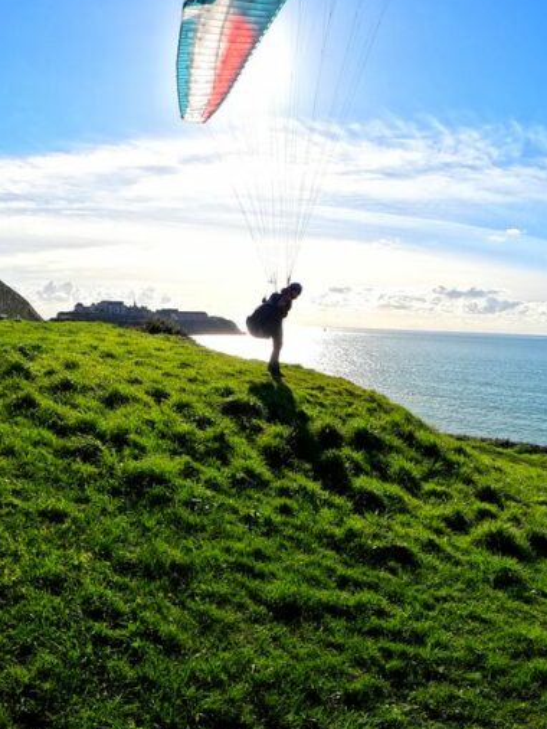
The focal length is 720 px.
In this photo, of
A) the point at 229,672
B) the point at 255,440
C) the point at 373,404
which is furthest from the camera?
the point at 373,404

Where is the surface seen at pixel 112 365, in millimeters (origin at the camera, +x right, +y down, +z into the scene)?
(-3111, 31, 14424)

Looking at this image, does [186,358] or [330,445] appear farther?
[186,358]

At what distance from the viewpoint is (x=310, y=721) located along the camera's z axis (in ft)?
20.4

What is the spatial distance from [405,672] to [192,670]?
2.15m

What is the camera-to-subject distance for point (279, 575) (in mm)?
8468

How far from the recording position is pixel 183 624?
7.20m

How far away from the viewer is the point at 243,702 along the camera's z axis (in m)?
6.27

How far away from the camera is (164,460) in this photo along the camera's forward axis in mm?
10357

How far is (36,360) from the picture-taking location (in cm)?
1359

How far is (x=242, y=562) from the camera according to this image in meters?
8.51

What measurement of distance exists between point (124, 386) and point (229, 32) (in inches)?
250

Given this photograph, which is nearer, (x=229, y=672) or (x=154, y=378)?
(x=229, y=672)

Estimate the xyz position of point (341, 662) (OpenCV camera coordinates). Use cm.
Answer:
(69, 295, 710)

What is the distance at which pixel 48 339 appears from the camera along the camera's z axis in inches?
652

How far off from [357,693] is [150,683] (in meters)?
1.89

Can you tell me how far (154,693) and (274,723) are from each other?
1.05m

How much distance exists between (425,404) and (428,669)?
220ft

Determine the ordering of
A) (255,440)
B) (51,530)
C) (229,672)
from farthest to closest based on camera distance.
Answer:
(255,440) > (51,530) > (229,672)

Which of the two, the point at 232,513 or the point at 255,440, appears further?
the point at 255,440

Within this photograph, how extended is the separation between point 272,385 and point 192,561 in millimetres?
6857

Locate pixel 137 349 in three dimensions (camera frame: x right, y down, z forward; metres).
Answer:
(-3.05, -0.32, 16.65)

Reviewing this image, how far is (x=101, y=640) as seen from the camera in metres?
6.75
